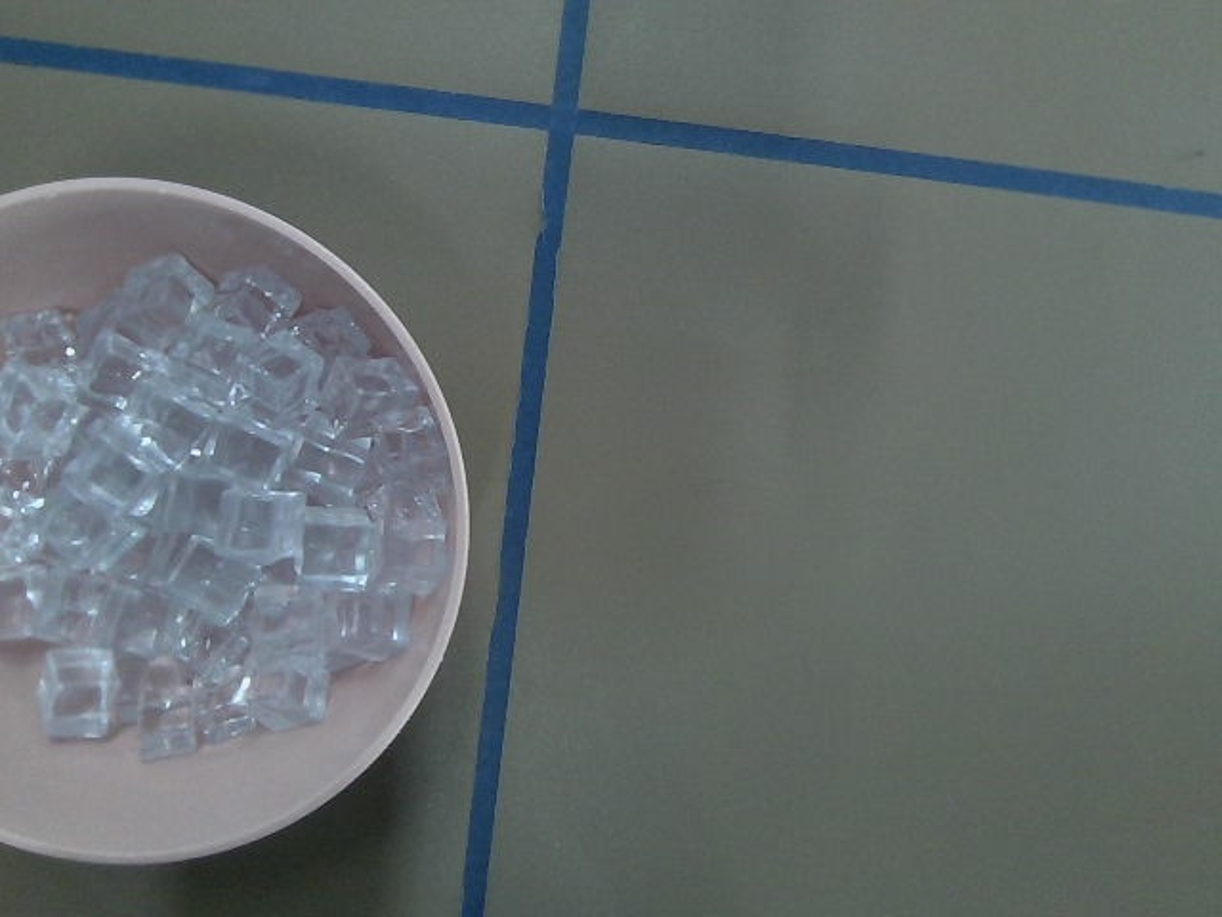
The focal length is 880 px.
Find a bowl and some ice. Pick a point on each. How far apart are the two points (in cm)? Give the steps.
Bowl: pixel (79, 801), depth ≈ 28.7 cm
Ice: pixel (79, 686), depth ≈ 30.9 cm
Difference in the image plane ≈ 3.4 cm
Depth difference = 30.9 − 28.7 = 2.2 cm
Distance = √(difference in the image plane² + depth difference²) = √(3.4² + 2.2²) = 4.0 cm
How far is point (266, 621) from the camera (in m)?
0.308
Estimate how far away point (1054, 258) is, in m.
0.367
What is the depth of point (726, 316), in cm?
36.2
